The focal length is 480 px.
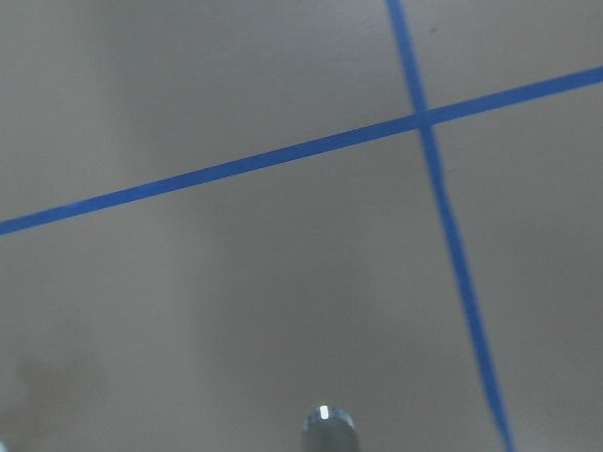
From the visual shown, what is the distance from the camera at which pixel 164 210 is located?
0.352 m

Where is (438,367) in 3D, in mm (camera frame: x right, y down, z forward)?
(94, 98, 330)

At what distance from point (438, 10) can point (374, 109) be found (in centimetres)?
7.8

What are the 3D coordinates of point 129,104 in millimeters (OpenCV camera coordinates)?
(-128, -90, 353)

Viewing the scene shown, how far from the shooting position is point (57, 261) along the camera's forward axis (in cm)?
36.4

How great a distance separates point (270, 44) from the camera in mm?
337

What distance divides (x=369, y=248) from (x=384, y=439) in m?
0.136

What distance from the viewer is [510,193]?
32.0 cm

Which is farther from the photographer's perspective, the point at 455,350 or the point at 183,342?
the point at 183,342

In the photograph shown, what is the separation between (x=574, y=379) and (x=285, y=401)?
197 mm

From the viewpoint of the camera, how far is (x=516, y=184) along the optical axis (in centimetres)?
31.9

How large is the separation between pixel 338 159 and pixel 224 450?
0.230m

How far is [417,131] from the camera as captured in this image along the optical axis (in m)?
0.326

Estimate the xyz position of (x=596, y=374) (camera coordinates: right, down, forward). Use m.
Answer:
(0.195, 0.098, 0.317)

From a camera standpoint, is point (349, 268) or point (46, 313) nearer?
point (349, 268)

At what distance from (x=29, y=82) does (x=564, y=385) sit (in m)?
0.444

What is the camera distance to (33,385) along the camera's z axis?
0.371 meters

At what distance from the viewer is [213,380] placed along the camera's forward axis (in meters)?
0.352

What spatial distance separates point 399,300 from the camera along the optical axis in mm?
332

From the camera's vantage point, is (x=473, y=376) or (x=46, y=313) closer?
(x=473, y=376)

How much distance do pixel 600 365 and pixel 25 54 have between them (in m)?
0.470
